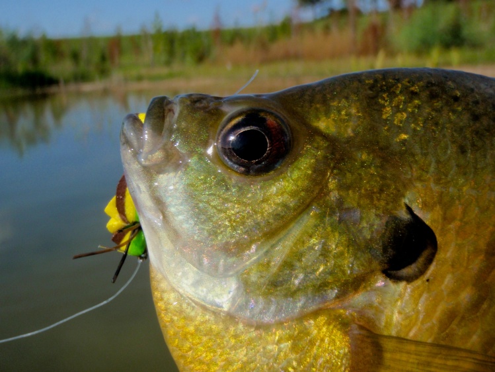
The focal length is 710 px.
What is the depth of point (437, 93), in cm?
10.3
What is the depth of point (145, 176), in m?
0.102
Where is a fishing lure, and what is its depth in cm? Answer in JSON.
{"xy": [123, 228], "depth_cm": 12.6}
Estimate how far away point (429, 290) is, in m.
0.095
